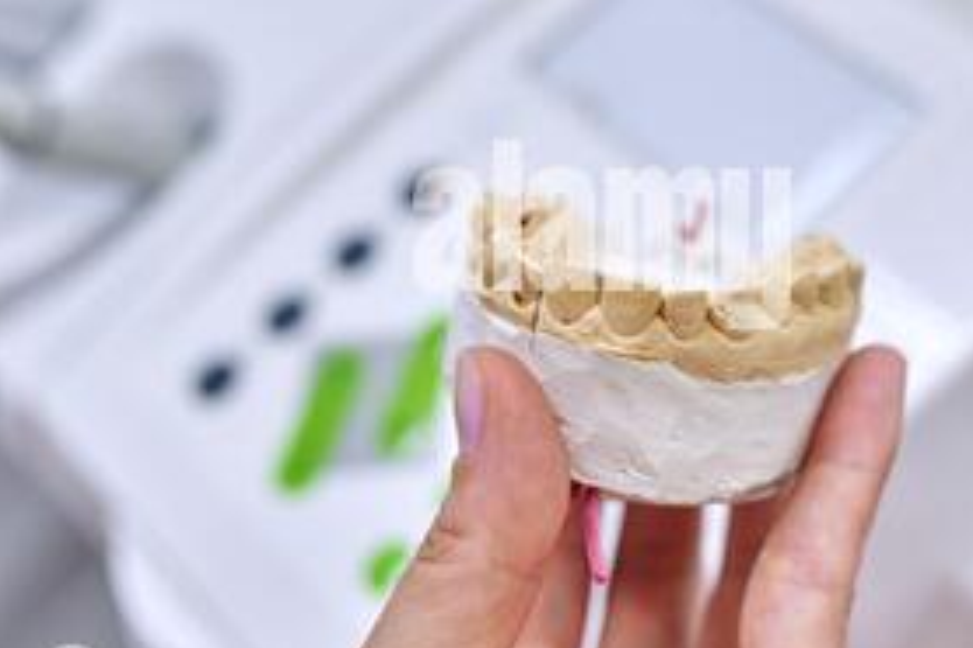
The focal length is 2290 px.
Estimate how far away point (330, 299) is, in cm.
57.2
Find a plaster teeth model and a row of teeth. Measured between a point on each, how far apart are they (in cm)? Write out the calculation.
Plaster teeth model: at (663, 348), depth: about 38.4 cm
Row of teeth: at (652, 299), depth: about 38.3 cm
Difference across the image: about 0.8 cm
Depth difference = 38.4 - 38.3 = 0.1 cm
Straight-line distance = sqrt(difference across the image^2 + depth difference^2) = sqrt(0.8^2 + 0.1^2) = 0.8 cm
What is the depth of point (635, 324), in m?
0.384
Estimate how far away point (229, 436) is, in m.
0.557
